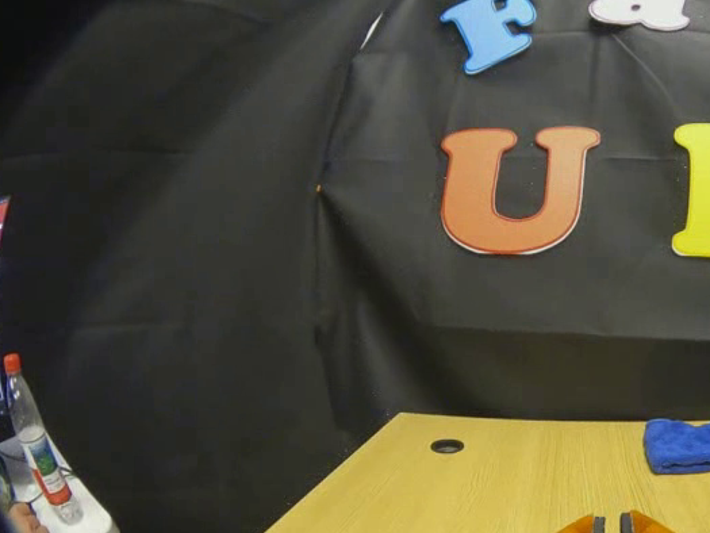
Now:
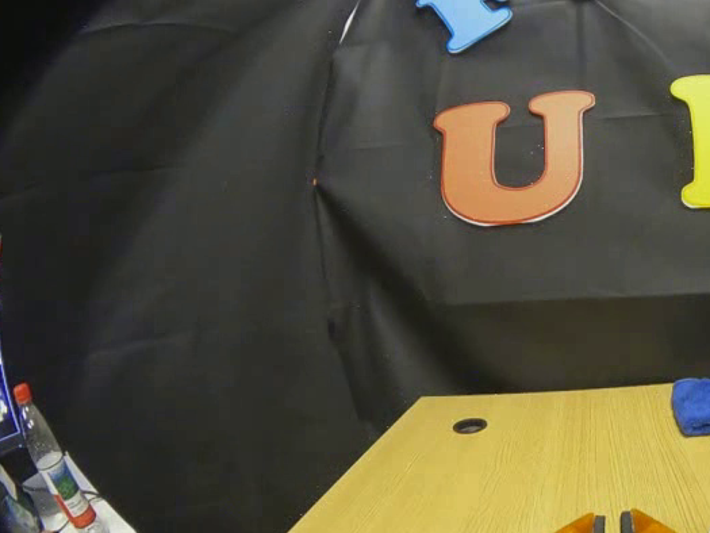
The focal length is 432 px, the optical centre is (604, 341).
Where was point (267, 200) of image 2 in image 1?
[271, 202]
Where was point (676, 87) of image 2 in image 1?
[680, 133]
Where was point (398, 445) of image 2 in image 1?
[376, 458]
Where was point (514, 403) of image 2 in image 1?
[491, 428]
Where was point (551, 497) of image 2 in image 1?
[524, 521]
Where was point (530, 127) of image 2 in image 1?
[535, 159]
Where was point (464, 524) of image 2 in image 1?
out of view
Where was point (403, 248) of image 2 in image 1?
[398, 265]
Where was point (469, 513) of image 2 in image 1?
[444, 531]
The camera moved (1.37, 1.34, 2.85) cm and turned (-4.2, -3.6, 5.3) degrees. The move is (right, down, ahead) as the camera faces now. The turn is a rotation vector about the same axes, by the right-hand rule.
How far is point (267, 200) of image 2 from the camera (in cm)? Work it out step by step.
In image 1: (271, 202)
Lens distortion: too large to triangulate
Estimated depth ~ 58.1 cm
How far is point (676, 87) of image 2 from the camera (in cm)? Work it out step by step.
In image 1: (680, 133)
Lens distortion: too large to triangulate
Estimated depth ~ 66.2 cm
